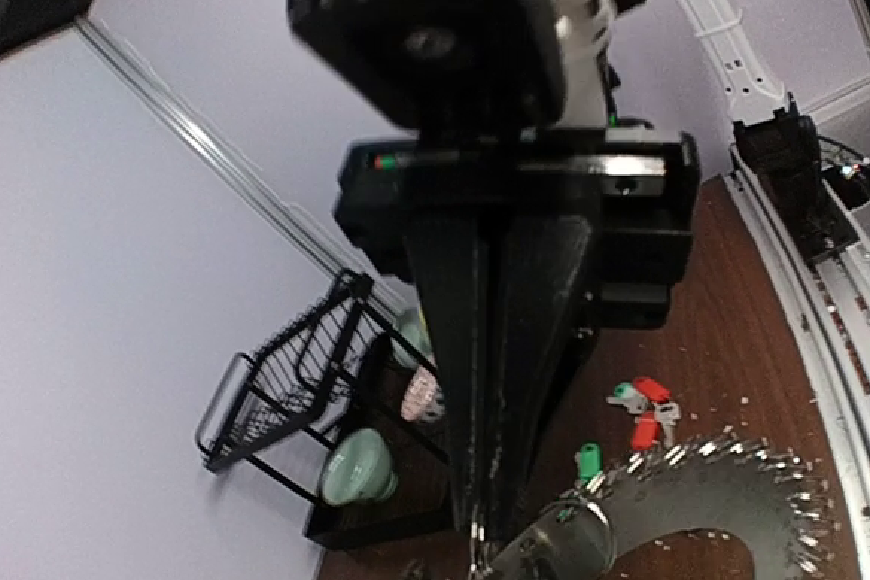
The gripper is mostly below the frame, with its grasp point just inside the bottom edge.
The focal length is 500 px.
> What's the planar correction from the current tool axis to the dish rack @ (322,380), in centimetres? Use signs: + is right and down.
-14.7, 15.0
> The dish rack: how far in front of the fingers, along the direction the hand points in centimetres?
31.7
